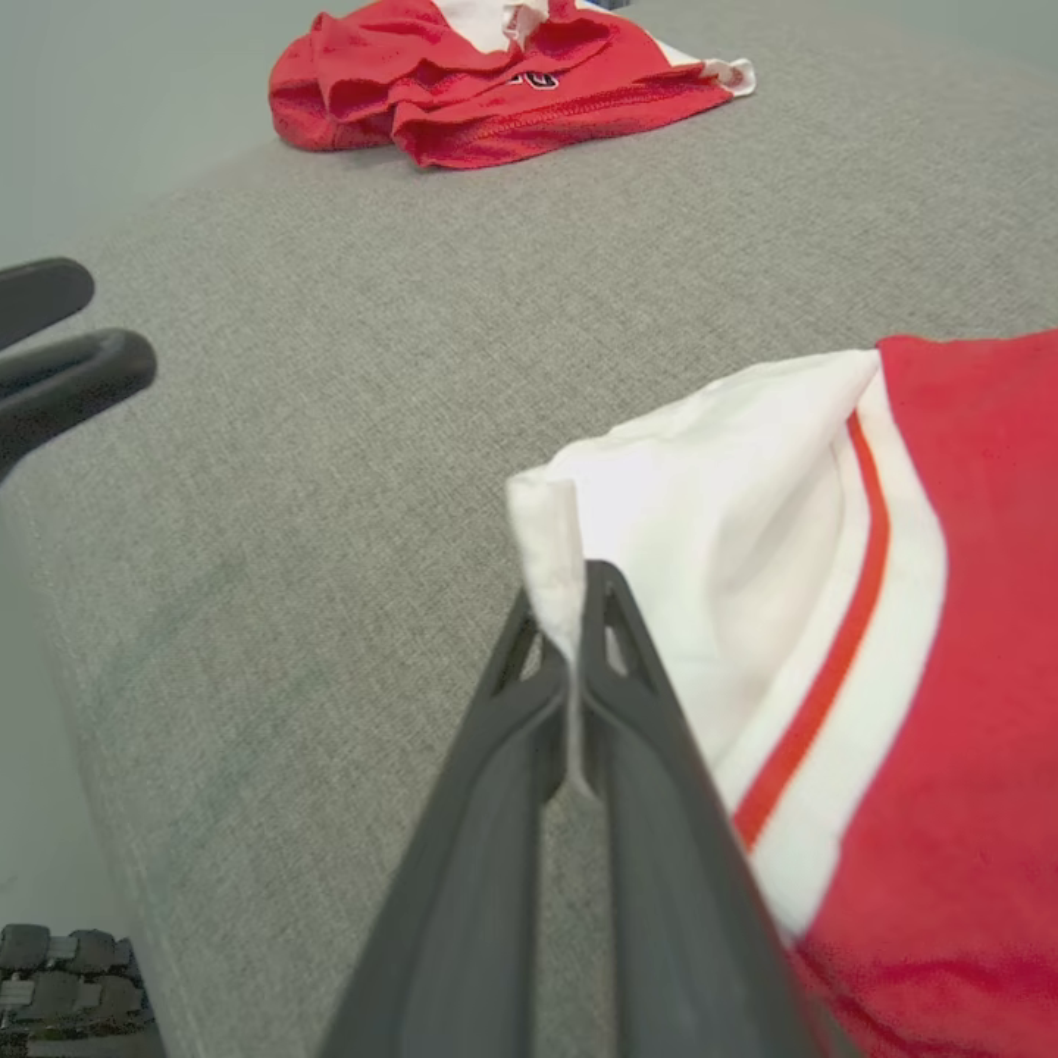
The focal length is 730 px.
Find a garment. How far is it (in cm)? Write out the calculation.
Location: (478, 83)
Edge pixels: (269, 84), (754, 84)
Apparent size = 754 - 269 = 485 px
Actual size: about 22.9 cm
Depth = focal length * actual size / apparent size = 730 * 22.9 / 485 = 34.5 cm
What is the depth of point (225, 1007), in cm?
15.5
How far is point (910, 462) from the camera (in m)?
0.174
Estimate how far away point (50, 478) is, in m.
0.255
